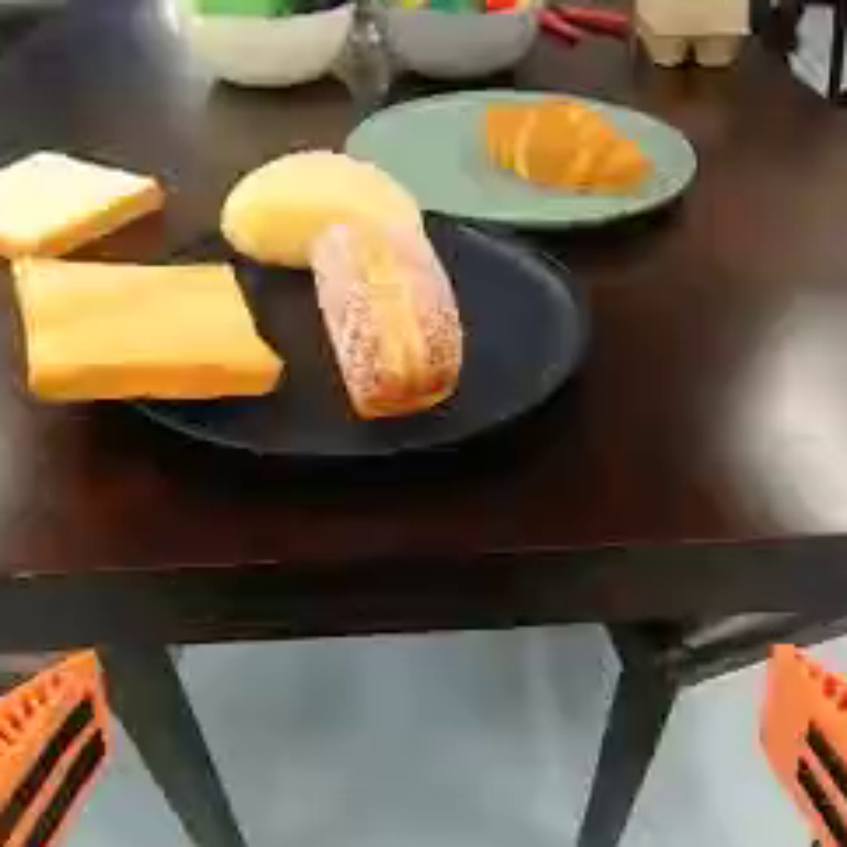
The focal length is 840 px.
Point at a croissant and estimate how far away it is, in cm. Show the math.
Position in the image: (565, 148)
Opposite edges: (488, 145), (635, 145)
Size in pixels = 635 - 488 = 147 px
Actual size ≈ 10.4 cm
Distance = focal length * actual size / size in pixels = 840 * 10.4 / 147 = 59.4 cm
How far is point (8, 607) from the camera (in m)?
0.330
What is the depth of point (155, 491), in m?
0.353
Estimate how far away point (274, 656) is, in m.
1.106
